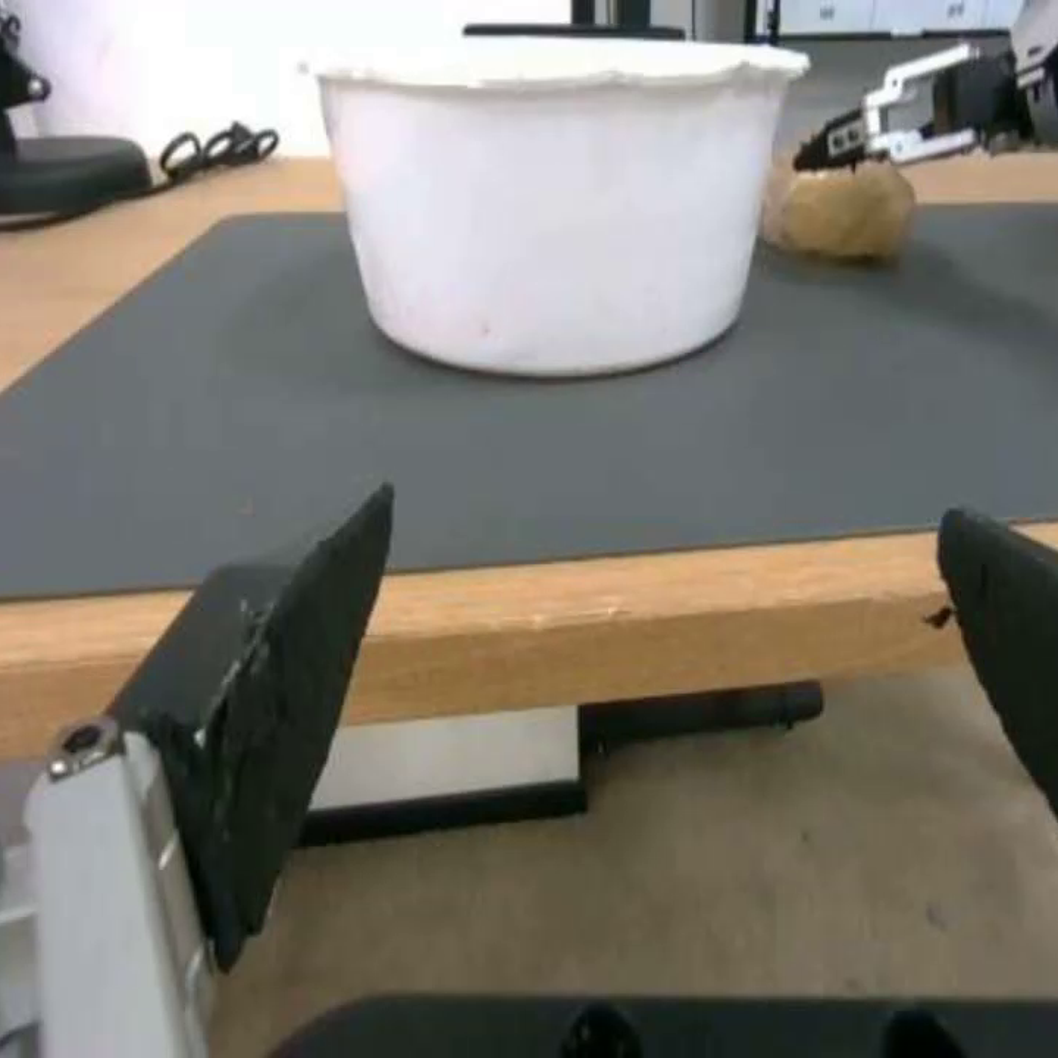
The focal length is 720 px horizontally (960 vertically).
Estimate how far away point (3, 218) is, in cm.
52.9
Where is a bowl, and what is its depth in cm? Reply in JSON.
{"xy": [557, 204], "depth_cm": 27.2}
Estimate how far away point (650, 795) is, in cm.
117.3
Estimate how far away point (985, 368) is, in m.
0.335
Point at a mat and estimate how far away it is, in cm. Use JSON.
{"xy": [783, 426], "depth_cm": 28.8}
